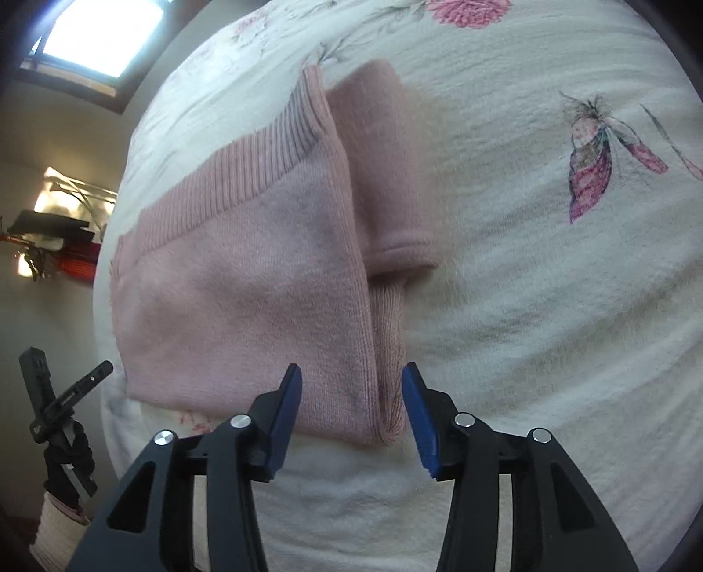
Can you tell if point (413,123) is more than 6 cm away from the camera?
yes

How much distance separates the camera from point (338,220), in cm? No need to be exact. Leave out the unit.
15

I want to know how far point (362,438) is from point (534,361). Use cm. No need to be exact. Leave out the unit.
10

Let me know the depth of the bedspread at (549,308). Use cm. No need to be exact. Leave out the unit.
10

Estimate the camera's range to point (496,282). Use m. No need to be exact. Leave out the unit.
0.12

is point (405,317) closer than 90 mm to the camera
no

